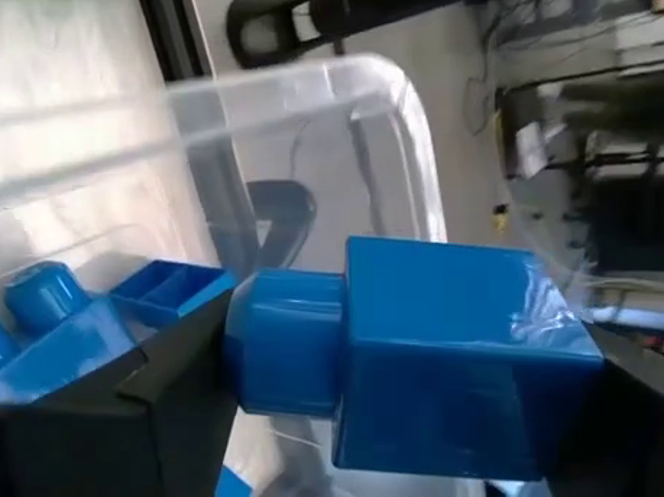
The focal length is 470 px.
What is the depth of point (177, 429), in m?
0.066
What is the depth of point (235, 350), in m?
0.080
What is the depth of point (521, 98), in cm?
273.9
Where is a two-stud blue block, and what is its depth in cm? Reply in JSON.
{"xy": [428, 347], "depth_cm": 7.1}
